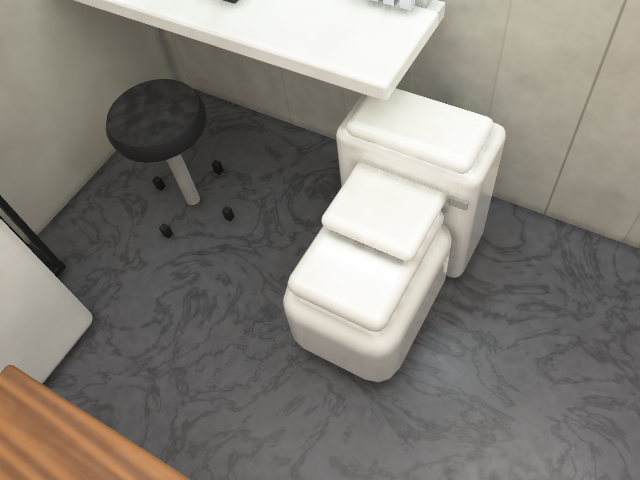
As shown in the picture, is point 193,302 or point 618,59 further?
point 193,302

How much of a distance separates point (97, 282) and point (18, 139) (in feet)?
2.082

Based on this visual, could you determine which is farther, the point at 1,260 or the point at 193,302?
the point at 193,302

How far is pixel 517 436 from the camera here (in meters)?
1.933

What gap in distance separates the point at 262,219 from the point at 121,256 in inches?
23.89

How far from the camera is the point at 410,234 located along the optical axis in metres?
1.780

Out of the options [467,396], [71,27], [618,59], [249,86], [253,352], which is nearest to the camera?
[618,59]

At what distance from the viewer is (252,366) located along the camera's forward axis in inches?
84.82

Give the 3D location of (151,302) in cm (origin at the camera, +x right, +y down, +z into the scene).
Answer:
(-66.5, 24.7, 234.1)

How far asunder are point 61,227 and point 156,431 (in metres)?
1.057

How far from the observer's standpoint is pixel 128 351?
7.334 ft

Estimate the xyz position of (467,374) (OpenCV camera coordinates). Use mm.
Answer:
(513, 468, 2061)

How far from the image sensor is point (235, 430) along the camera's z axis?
2.034 m

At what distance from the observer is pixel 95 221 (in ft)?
8.499

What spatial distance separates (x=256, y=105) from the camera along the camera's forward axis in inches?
111.19

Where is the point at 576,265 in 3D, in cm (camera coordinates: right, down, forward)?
(97.2, 9.7, 224.8)

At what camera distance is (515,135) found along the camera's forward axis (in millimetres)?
2133

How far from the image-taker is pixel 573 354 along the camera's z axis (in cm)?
206.3

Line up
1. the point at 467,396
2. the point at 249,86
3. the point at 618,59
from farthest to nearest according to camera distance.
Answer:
the point at 249,86 > the point at 467,396 > the point at 618,59

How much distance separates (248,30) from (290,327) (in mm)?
963

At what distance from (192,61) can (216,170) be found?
57.9 centimetres

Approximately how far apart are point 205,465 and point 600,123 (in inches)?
67.37
